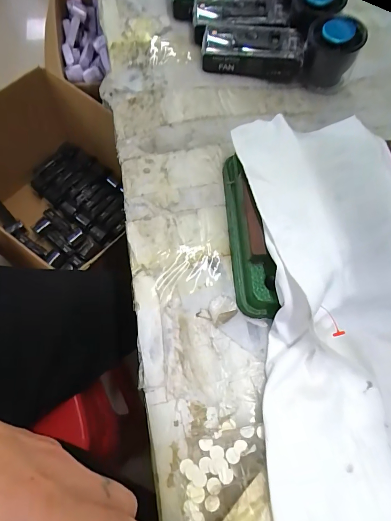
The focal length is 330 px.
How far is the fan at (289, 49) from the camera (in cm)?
33.8
